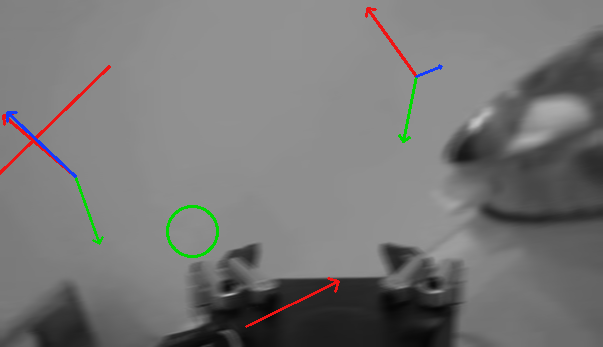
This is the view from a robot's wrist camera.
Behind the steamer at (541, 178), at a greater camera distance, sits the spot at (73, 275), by 0.498m.
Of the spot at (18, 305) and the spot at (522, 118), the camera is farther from the spot at (18, 305).
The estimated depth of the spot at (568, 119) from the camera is 0.358m.
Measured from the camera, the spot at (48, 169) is 0.725m away.
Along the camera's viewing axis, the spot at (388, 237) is 0.684m out.
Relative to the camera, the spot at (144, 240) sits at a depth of 0.726m.
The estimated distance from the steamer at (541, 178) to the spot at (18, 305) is 1.083m.
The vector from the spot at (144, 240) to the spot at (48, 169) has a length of 0.285m.
